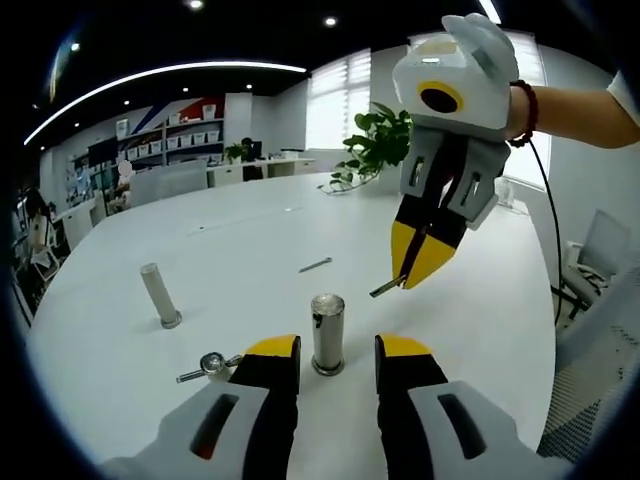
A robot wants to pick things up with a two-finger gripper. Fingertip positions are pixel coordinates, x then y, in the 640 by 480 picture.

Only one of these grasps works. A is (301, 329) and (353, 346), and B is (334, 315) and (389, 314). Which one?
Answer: A

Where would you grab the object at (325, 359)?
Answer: [[295, 336], [359, 338]]

